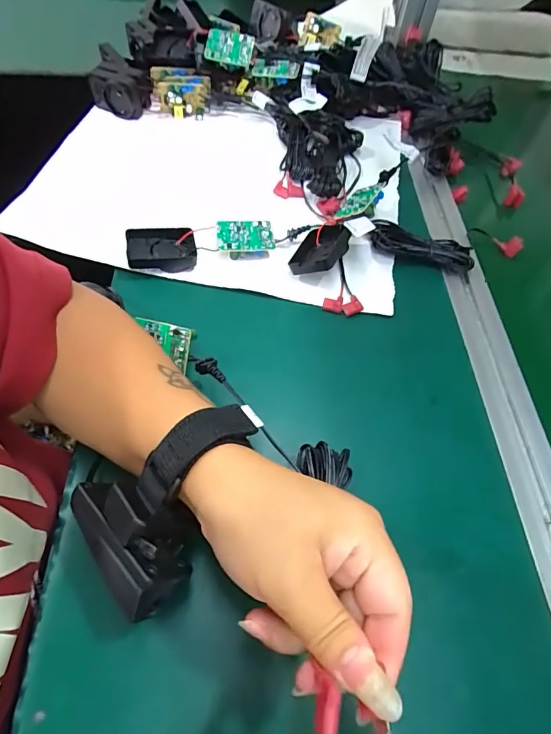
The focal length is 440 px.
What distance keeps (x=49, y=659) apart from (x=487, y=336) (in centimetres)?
38.2

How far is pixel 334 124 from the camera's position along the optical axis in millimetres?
468

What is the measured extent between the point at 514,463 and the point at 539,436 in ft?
0.143

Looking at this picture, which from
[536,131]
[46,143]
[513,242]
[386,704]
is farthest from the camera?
[46,143]

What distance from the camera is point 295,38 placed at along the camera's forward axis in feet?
1.960

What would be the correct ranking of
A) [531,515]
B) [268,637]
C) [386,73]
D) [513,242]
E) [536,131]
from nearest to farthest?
[268,637] → [531,515] → [513,242] → [386,73] → [536,131]

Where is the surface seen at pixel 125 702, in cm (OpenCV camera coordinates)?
(-7.8, 17.5, 22.8)

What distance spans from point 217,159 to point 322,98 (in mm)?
157

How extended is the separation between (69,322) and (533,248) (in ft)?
3.025

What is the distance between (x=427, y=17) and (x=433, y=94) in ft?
0.301

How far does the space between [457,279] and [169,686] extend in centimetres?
37.4

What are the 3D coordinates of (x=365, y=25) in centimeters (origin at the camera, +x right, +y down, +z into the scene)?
(12.0, -45.5, 58.2)

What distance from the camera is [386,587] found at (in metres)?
0.172

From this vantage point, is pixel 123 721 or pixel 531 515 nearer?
pixel 123 721

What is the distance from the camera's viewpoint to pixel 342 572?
0.584 feet

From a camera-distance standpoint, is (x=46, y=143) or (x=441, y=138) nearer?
(x=441, y=138)

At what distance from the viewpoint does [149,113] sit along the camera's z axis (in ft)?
1.747

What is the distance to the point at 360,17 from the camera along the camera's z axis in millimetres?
567

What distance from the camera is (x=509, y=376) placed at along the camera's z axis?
36.5 centimetres

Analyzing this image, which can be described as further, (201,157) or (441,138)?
(201,157)

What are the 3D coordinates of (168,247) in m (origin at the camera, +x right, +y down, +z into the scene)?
(-0.097, -0.108, 0.396)

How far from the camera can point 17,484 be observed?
0.773 feet

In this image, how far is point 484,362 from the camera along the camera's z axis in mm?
357
